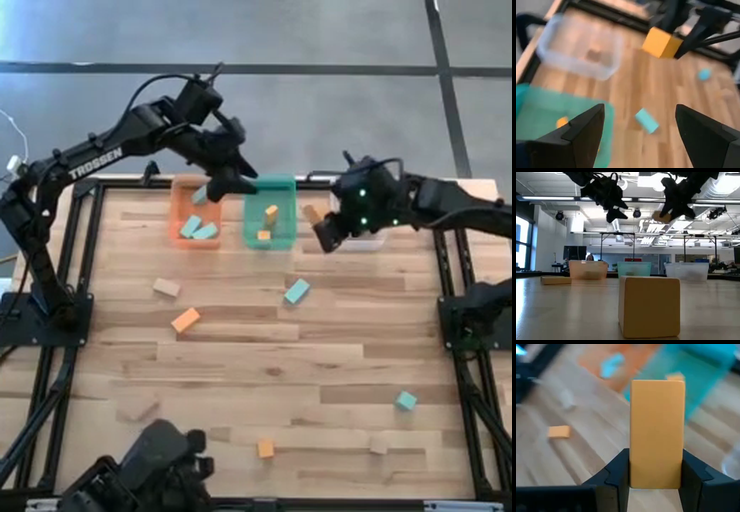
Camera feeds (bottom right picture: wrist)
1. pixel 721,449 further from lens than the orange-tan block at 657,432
yes
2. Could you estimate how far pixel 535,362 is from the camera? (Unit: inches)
21.9 in
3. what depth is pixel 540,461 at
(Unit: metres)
0.435 m
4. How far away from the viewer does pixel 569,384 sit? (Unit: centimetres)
48.2 cm
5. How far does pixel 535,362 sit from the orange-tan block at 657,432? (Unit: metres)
0.633 m
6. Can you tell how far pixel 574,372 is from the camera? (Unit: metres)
0.487 m
